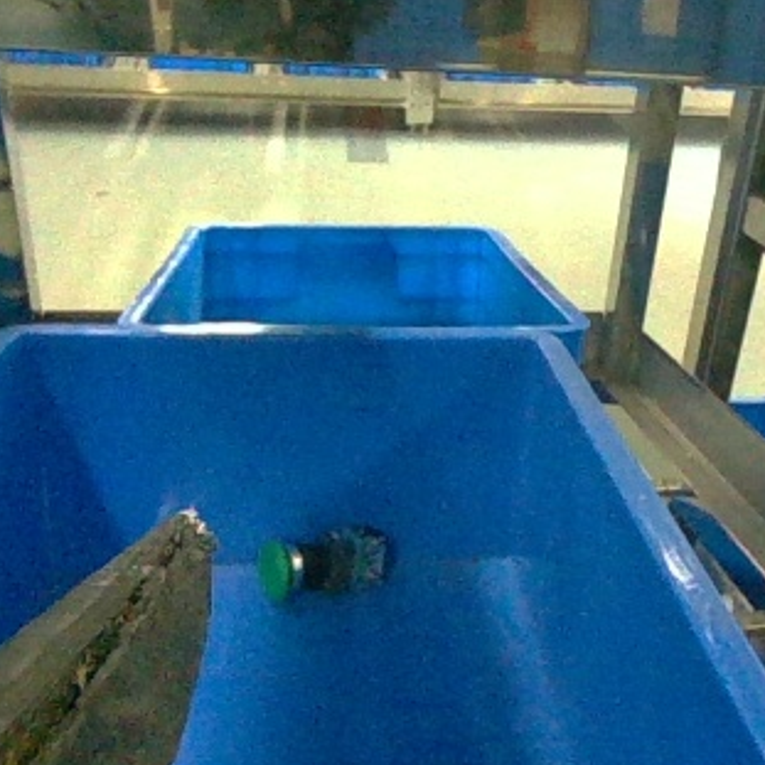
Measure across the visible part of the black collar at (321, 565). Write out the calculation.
Actual size ≈ 8.3 cm
Endpoints: (259, 577), (389, 552)
Apparent size = √((389 - 259)² + (577 - 552)²) = 132 px
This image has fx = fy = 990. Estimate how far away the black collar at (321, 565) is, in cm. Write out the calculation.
Distance from the camera = focal length × actual size / apparent size = 990 × 8.3 / 132 = 62.2 cm
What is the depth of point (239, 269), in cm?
103.0
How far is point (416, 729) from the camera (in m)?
0.534
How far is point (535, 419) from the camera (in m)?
0.643
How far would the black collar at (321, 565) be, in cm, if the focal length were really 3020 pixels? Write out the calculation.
Distance from the camera = focal length × actual size / apparent size = 3020 × 8.3 / 132 = 189.9 cm
